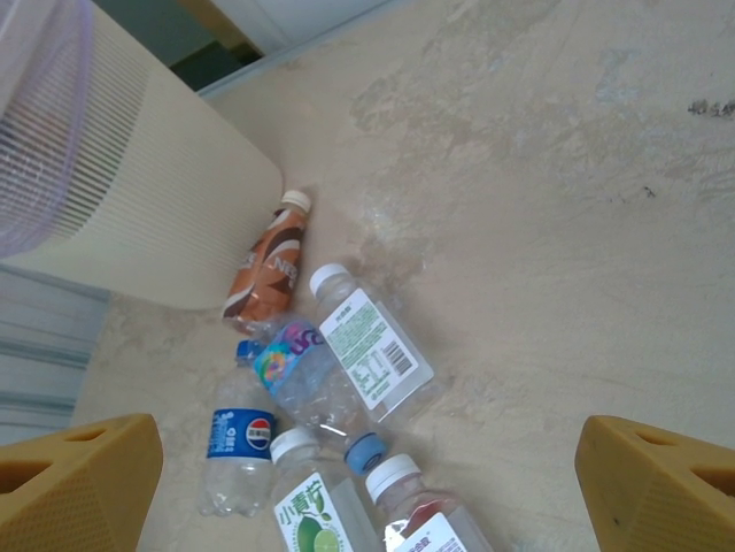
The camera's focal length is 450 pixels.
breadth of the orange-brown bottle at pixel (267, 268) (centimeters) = 5.4
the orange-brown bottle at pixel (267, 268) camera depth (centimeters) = 45.5
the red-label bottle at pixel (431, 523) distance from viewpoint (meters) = 0.289
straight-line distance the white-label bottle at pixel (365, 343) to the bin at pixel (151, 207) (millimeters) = 227
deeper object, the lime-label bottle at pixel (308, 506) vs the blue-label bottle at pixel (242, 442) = blue-label bottle
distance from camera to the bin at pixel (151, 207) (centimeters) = 40.3
